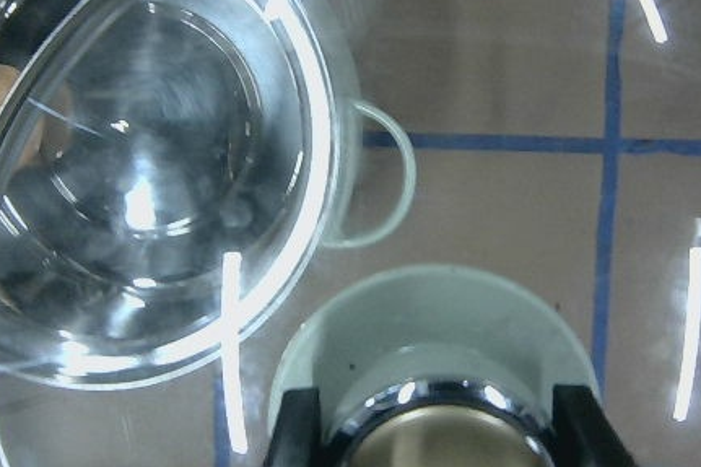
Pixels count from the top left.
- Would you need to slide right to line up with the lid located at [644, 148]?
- Yep
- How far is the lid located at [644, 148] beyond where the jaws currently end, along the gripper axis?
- 31.8 cm more.
